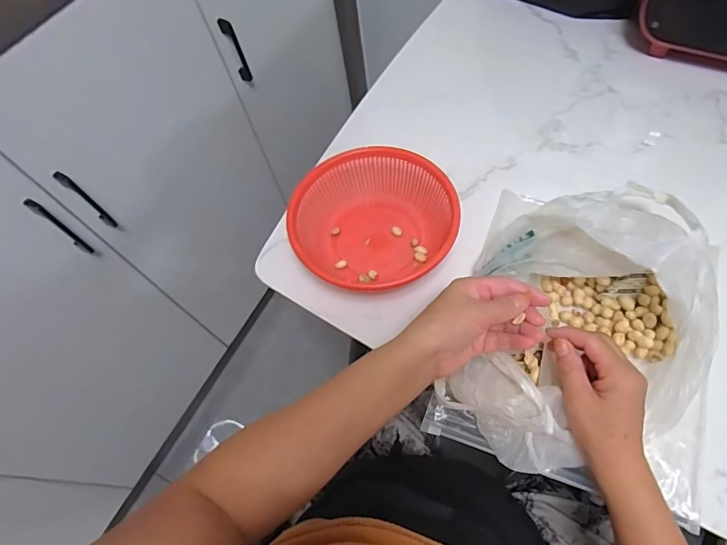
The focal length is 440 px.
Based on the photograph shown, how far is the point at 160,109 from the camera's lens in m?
0.77

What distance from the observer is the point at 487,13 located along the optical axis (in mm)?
707

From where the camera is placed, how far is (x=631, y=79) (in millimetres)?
600

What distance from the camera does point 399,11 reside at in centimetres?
112.4

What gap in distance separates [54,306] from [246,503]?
2.082ft

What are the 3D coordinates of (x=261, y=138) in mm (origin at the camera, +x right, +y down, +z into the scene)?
(-217, -294, 1018)

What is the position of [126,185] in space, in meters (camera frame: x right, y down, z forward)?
(-0.375, -0.137, 0.763)

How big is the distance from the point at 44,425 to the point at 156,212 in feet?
1.53

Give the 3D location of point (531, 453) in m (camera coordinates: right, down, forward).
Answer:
(0.149, 0.160, 0.365)

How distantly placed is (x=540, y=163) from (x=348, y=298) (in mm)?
300

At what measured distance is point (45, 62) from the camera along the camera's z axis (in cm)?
61.0

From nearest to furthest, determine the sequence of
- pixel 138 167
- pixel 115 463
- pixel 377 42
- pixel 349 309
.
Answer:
pixel 349 309 → pixel 138 167 → pixel 115 463 → pixel 377 42

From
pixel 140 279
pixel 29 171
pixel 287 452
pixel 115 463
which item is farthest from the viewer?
pixel 115 463

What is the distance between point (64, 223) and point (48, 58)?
221mm

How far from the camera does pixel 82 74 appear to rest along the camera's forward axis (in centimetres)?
65.2

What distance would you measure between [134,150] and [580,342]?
2.351 ft

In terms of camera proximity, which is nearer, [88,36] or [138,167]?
[88,36]

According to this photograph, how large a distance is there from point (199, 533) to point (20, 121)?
56.6 centimetres

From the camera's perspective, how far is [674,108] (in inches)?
22.14

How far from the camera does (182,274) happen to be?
981 mm

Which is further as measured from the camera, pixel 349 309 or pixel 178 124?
pixel 178 124

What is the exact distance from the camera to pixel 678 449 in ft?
1.18

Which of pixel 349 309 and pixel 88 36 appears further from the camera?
pixel 88 36
